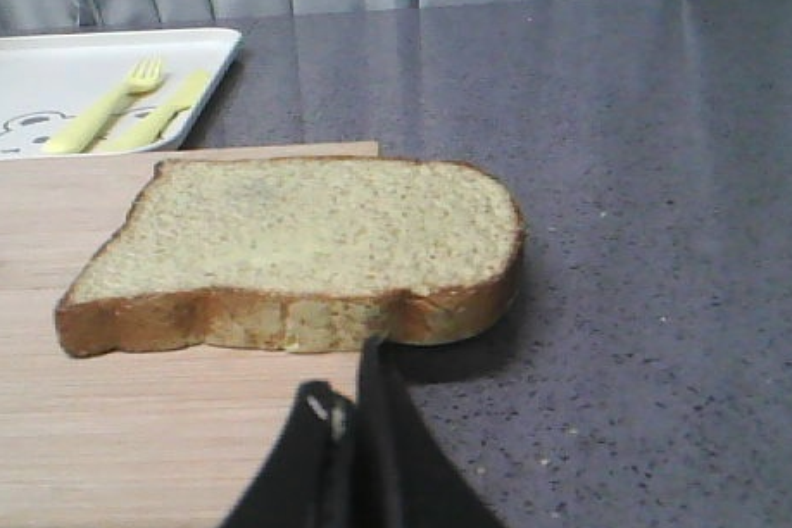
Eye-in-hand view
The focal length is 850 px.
How far off is the bread from the hand's fingertips? Answer in centimeters. Leave out the unit. -> 16.0
